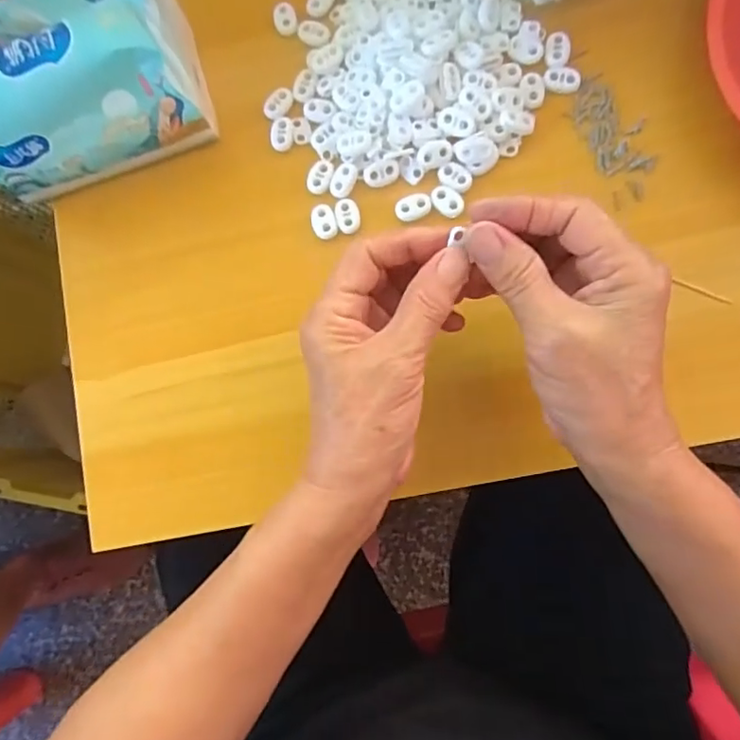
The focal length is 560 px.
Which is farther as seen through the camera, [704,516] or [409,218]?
[409,218]

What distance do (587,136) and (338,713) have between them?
40.7cm

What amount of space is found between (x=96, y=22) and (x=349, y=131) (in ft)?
0.497

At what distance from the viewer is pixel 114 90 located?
0.320 metres

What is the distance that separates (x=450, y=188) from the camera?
1.153ft

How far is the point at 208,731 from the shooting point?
0.878ft

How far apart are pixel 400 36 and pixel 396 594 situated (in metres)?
0.727

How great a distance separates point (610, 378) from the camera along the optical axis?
0.237 metres

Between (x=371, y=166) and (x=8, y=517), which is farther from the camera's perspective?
(x=8, y=517)

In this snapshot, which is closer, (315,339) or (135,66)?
(315,339)

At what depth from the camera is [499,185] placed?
14.52 inches

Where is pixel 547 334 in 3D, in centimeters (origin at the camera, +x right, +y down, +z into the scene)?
(7.6, -1.5, 24.2)

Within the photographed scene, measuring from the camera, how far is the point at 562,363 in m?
0.241

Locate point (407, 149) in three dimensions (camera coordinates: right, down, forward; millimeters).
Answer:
(23, -138, 353)

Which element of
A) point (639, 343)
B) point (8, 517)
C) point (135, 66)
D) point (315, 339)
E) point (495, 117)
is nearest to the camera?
point (639, 343)

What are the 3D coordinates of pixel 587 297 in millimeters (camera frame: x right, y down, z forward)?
(95, -32, 248)

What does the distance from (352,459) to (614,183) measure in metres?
0.238

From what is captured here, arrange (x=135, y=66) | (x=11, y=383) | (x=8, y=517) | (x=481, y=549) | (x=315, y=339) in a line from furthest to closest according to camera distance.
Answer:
(x=8, y=517) > (x=11, y=383) > (x=481, y=549) > (x=135, y=66) > (x=315, y=339)

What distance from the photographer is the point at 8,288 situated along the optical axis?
0.766m

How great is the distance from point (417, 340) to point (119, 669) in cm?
22.2

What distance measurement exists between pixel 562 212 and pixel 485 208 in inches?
1.29

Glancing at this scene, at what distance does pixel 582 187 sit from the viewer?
0.351m

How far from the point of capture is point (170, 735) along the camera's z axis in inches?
10.12
